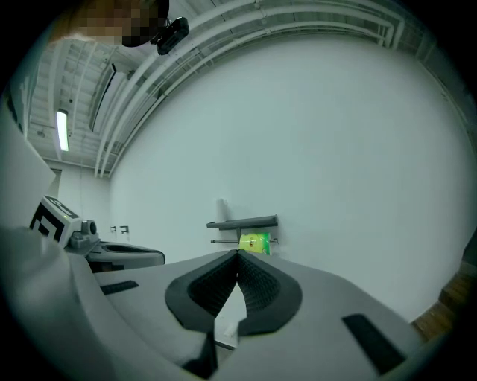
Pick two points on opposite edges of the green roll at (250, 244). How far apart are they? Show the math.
True size ≈ 11.0 cm
Edges: (238, 244), (270, 244)
Size in the image = 270 - 238 = 32 px
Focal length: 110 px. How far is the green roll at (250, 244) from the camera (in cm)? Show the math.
Depth = focal length · true size / size in the image = 110 · 11.0 / 32 = 37.8 cm
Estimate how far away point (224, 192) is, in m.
0.56
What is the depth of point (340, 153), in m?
0.36
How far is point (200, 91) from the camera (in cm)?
76.9
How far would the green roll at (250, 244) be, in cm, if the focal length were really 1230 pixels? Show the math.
Depth = focal length · true size / size in the image = 1230 · 11.0 / 32 = 422.8 cm
